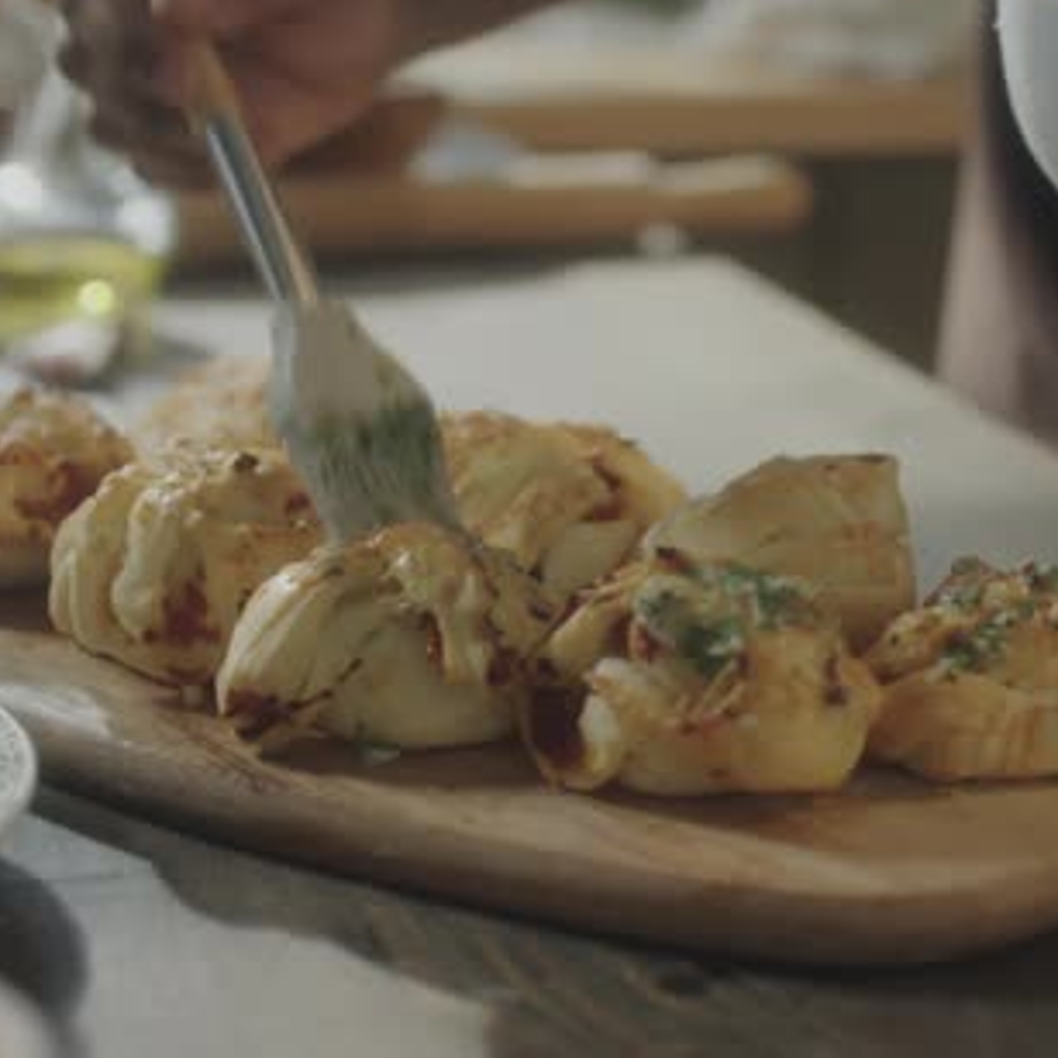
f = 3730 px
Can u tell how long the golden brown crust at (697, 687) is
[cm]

8.7 cm end to end.

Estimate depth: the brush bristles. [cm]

The depth is 102.5 cm.

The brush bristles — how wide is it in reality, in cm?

Maybe 4.3 cm.

